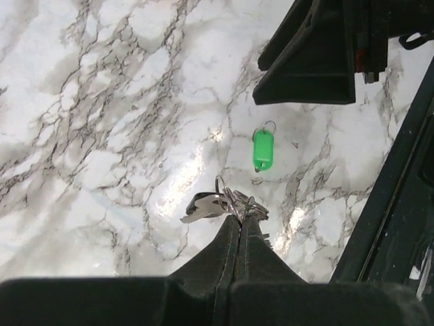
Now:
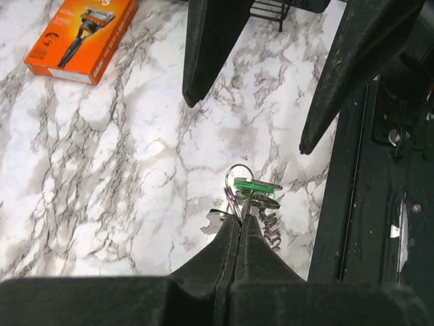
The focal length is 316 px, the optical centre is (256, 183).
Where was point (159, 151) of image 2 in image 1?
[208, 102]
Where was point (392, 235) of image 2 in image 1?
[411, 276]
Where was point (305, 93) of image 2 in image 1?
[370, 102]
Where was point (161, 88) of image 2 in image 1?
[227, 33]
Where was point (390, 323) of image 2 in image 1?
on the gripper
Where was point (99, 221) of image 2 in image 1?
[119, 154]
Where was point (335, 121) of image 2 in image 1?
[390, 141]
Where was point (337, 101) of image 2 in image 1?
moved
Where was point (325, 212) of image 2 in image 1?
[356, 231]
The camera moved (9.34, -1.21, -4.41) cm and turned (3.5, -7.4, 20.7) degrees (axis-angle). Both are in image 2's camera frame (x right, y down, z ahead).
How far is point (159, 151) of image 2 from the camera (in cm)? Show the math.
Match in image 1: (208, 102)
Lens distortion: small
Without the rotation = (208, 102) rotated by (-3.5, 7.4, -20.7) degrees = (227, 137)
Parallax in x = 227 - 159 = 68 px
Pixels from centre = 227 - 256 = -29 px
Depth = (focal length * move right - pixels from centre * move ahead) / parallax = (316 * 9.34 - (-29) * (-4.41)) / 68 = (2951.44 - 127.89) / 68 = 2823.55 / 68 = 41.5 cm
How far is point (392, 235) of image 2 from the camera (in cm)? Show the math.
Match in image 1: (411, 276)
Lens distortion: small
Without the rotation = (411, 276) rotated by (-3.5, 7.4, -20.7) degrees = (497, 230)
Parallax in x = 497 - 392 = 105 px
Pixels from centre = 497 - 256 = 241 px
Depth = (focal length * move right - pixels from centre * move ahead) / parallax = (316 * 9.34 - 241 * (-4.41)) / 105 = (2951.44 - (-1062.81)) / 105 = 4014.25 / 105 = 38.2 cm
